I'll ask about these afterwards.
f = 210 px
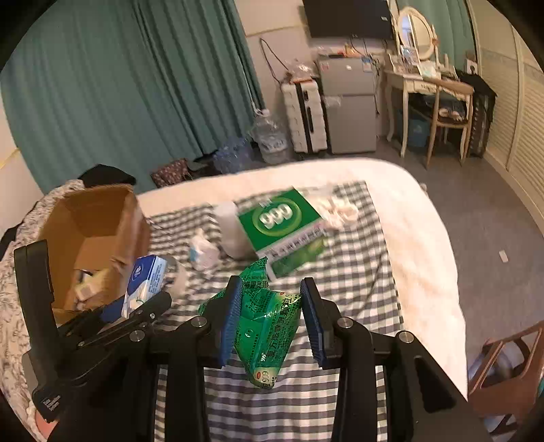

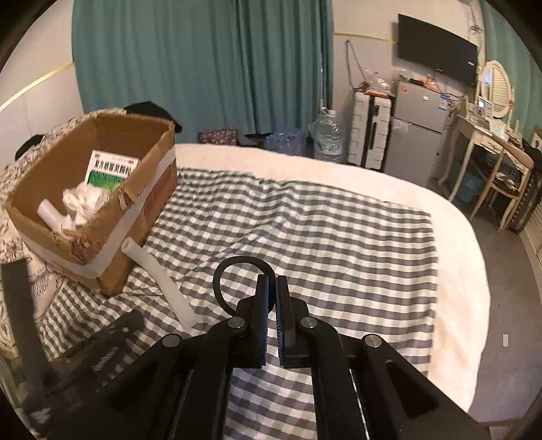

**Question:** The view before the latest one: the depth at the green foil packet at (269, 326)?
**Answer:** approximately 10.8 centimeters

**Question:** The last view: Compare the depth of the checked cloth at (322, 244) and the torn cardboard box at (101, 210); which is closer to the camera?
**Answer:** the torn cardboard box

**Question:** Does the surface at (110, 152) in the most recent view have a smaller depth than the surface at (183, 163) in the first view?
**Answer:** yes

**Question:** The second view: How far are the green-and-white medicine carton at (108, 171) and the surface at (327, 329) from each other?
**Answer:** approximately 28.8 centimeters

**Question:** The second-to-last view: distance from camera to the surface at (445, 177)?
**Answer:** approximately 112.6 centimeters

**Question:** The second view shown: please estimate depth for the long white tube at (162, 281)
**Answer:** approximately 23.8 centimeters

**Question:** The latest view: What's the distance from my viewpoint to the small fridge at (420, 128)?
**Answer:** approximately 102.6 centimeters

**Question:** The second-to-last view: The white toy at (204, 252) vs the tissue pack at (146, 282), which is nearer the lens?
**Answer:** the tissue pack

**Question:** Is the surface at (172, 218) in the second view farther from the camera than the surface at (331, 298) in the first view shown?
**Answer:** yes

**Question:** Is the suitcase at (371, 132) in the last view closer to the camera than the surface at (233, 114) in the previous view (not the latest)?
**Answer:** yes

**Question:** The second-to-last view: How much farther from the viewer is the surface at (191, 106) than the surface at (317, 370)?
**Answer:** approximately 154.5 centimeters

